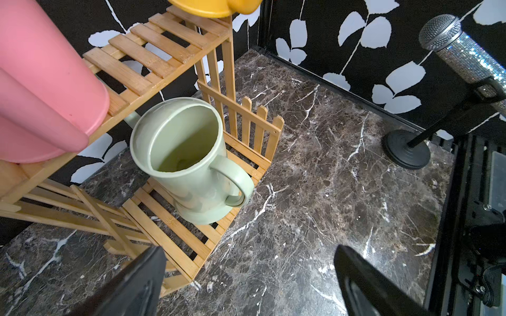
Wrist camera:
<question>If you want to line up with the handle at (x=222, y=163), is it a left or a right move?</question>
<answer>Left.</answer>
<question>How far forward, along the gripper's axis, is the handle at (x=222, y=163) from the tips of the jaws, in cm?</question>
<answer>~11.9 centimeters.</answer>
